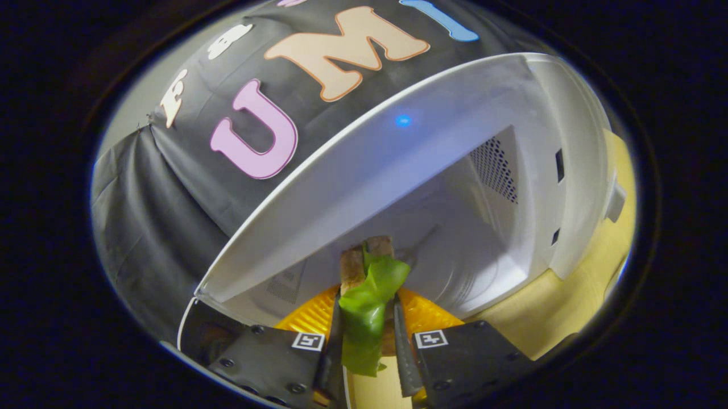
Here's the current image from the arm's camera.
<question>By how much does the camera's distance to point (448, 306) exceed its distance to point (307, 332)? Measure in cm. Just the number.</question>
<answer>9.4</answer>
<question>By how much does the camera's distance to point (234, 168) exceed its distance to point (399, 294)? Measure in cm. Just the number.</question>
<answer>35.9</answer>
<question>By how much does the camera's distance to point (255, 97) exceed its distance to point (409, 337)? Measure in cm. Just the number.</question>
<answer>27.7</answer>
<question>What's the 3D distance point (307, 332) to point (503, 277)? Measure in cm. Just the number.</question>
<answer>19.8</answer>
